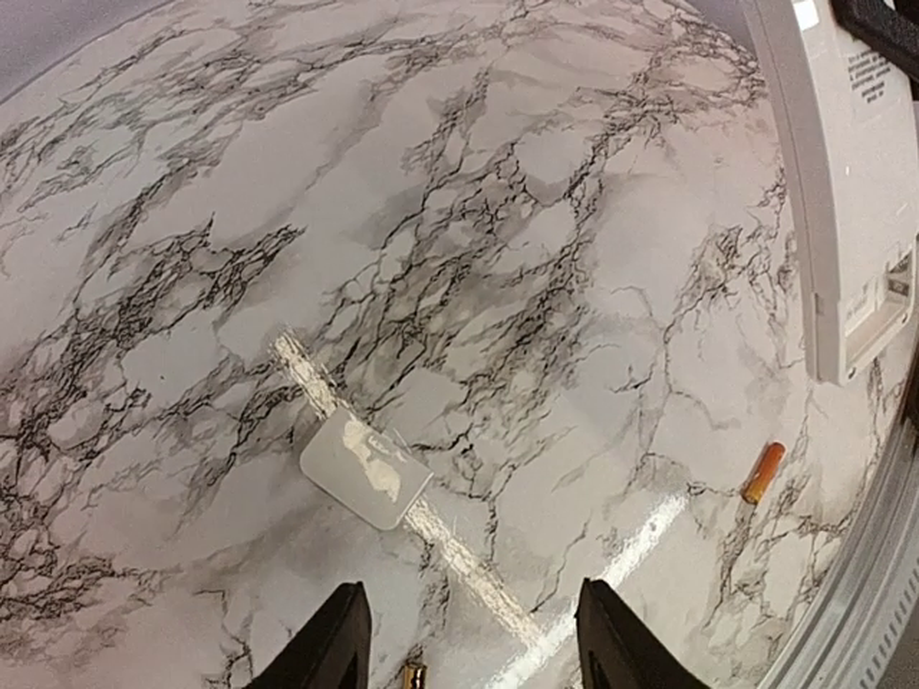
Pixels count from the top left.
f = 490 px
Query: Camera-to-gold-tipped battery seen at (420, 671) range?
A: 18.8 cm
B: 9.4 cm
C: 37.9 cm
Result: A
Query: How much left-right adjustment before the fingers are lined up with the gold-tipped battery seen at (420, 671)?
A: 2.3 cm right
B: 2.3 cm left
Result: B
